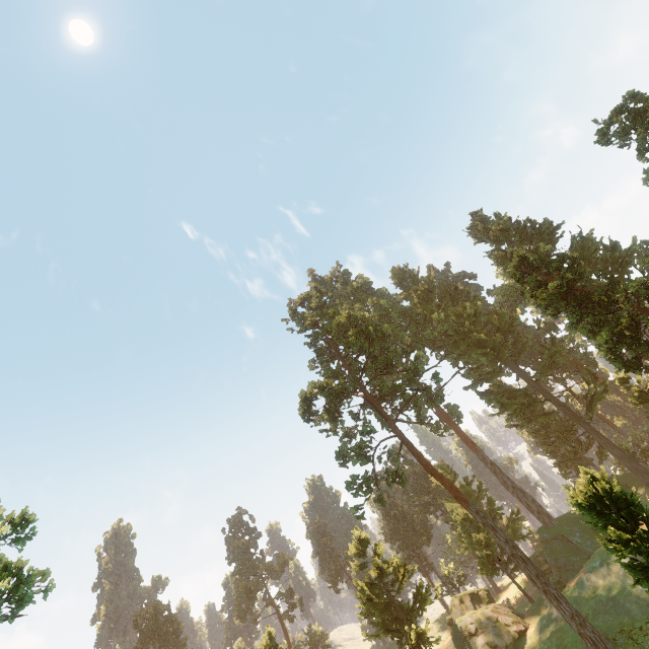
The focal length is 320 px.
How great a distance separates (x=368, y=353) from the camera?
41.1 meters

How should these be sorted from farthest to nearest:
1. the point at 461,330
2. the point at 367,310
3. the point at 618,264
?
1. the point at 367,310
2. the point at 461,330
3. the point at 618,264

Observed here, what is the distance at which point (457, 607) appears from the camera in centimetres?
4228

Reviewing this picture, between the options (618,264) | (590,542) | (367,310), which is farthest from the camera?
(367,310)

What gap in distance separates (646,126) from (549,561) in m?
43.7

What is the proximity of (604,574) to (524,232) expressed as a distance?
41.2 m

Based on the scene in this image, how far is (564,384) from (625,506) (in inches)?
2111

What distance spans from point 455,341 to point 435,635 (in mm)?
52825

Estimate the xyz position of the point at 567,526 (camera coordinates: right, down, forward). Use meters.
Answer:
(28.72, 23.92, 38.38)

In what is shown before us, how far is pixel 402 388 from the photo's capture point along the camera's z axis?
42.8 m

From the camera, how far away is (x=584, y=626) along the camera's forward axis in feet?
79.0

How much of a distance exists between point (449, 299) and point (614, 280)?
3533 cm

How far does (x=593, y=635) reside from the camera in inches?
934

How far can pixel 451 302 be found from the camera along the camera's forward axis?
195 feet

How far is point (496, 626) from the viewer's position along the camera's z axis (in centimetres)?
3203

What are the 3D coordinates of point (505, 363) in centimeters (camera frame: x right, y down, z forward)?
(2793, 602, 5006)

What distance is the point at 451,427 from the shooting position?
5059cm

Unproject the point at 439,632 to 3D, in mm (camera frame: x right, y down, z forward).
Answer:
(20771, 55543, 58562)

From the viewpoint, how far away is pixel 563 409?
4478 cm

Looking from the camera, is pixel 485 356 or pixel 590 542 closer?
pixel 590 542

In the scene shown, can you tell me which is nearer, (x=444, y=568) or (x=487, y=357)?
(x=487, y=357)

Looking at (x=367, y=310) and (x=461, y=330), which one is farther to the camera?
(x=367, y=310)

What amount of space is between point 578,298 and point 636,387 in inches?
684
